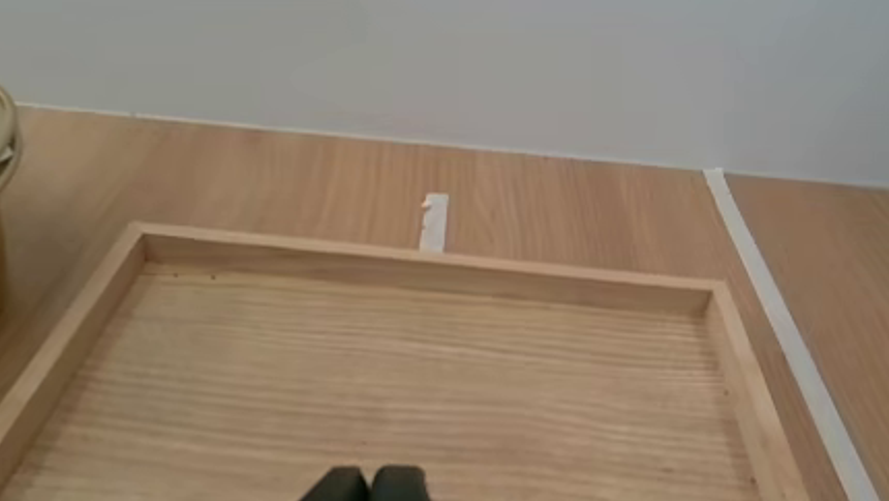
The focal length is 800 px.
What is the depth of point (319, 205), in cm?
41.6
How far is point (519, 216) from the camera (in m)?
0.424
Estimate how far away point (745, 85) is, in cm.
45.6
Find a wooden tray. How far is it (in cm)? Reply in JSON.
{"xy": [586, 413], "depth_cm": 29.8}
